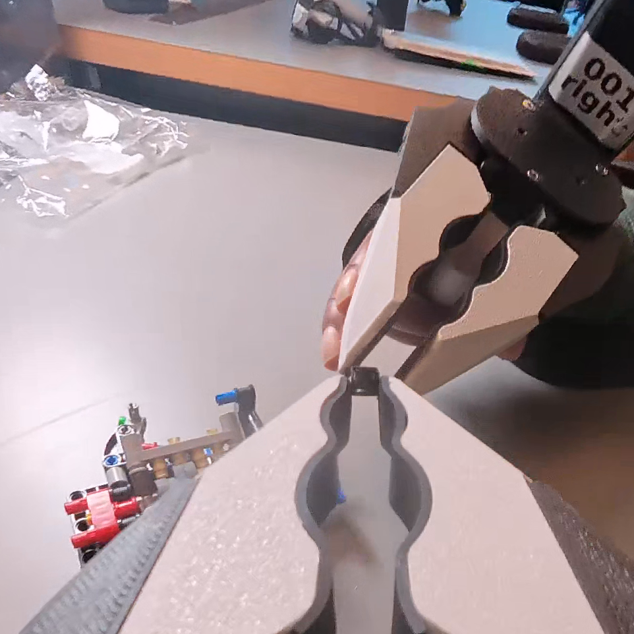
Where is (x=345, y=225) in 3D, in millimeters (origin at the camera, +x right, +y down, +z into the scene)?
(28, -71, 491)

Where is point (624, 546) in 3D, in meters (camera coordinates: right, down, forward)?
(0.145, 0.108, 0.220)

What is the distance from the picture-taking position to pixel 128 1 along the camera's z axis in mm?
798

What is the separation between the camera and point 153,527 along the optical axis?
83 mm

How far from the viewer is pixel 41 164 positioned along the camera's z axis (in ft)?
1.65

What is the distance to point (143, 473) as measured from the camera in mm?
208

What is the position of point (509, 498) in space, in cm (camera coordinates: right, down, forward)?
(3.3, 3.2, 8.4)

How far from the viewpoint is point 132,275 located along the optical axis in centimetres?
39.3

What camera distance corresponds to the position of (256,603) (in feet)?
0.22

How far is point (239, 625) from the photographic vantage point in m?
0.06

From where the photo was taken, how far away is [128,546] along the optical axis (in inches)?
3.12

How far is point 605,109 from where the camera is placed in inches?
8.83
